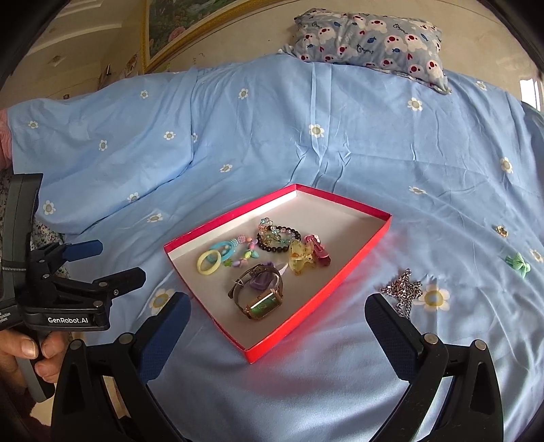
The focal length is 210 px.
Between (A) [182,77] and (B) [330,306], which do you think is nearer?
(B) [330,306]

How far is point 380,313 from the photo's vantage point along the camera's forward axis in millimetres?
85

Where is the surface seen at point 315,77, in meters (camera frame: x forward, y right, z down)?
(0.520, 0.124, -0.495)

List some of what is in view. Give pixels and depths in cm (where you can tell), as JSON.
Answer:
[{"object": "gold watch", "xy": [261, 300], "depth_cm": 18.9}, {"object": "silver chain", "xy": [402, 289]}, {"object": "red box", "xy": [360, 251]}, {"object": "patterned pillow", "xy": [370, 37]}, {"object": "small brooch", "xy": [502, 231]}, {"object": "dark bead bracelet", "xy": [279, 234]}]

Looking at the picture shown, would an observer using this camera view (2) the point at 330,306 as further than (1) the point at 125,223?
No

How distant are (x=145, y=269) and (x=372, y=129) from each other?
641mm

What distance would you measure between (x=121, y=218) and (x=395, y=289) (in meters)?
0.688

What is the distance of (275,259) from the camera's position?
276 millimetres

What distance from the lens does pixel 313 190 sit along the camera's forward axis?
1.306ft

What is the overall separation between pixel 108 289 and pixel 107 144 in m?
0.798

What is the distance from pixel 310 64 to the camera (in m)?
0.523

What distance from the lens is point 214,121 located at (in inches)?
28.67

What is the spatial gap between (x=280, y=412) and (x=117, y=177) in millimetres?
790

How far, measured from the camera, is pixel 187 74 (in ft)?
2.519

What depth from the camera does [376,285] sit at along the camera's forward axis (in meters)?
0.215

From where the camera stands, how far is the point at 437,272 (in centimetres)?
20.9

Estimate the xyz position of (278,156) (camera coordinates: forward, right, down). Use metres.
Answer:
(0.606, 0.008, -0.232)

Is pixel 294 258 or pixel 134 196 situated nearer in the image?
pixel 294 258
